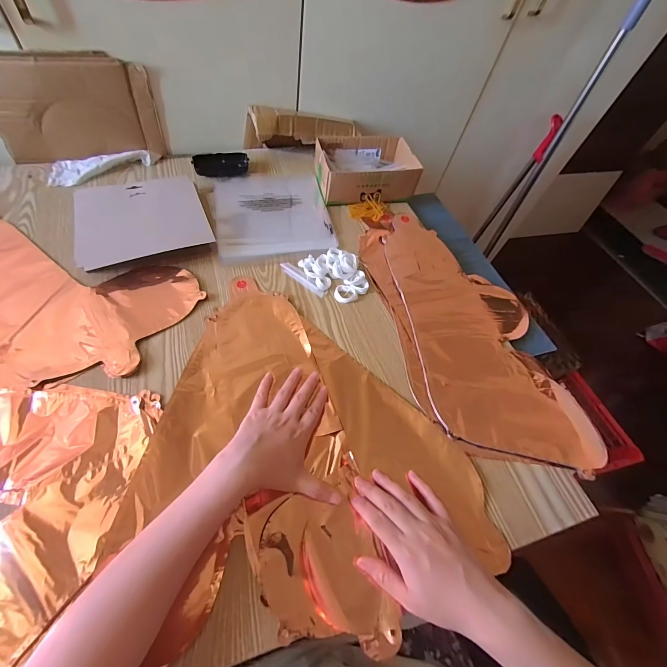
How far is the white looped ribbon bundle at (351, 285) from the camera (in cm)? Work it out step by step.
Endpoints: (334, 299), (367, 279)
Physical size: about 5.9 cm
Apparent size = sqrt((367 - 334)^2 + (299 - 279)^2) = 39 px
Focal length: about 330 px
Distance = focal length * physical size / apparent size = 330 * 5.9 / 39 = 49.9 cm
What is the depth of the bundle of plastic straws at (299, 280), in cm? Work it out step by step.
Endpoints: (281, 262), (323, 296)
Physical size: about 8.5 cm
Apparent size = sqrt((323 - 281)^2 + (296 - 262)^2) = 54 px
Distance = focal length * physical size / apparent size = 330 * 8.5 / 54 = 51.9 cm
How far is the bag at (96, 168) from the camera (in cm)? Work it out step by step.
Endpoints: (48, 176), (158, 160)
Physical size: about 21.9 cm
Apparent size = sqrt((158 - 48)^2 + (176 - 160)^2) = 111 px
Distance = focal length * physical size / apparent size = 330 * 21.9 / 111 = 65.1 cm
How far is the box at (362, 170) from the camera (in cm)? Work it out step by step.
Endpoints: (315, 172), (423, 167)
Physical size: about 21.4 cm
Apparent size = sqrt((423 - 315)^2 + (172 - 167)^2) = 108 px
Distance = focal length * physical size / apparent size = 330 * 21.4 / 108 = 65.4 cm
